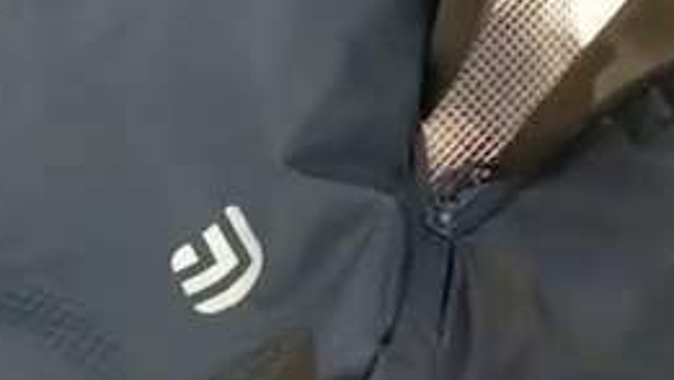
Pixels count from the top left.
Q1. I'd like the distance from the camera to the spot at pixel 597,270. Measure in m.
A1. 0.235 metres.

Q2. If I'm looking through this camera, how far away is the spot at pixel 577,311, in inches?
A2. 9.0 inches.

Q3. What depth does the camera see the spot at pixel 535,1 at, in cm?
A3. 22.7 centimetres.

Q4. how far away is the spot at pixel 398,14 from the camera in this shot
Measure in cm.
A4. 23.3 centimetres.

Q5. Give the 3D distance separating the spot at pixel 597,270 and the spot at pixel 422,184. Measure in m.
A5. 0.058 metres.

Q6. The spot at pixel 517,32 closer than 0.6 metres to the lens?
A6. Yes.

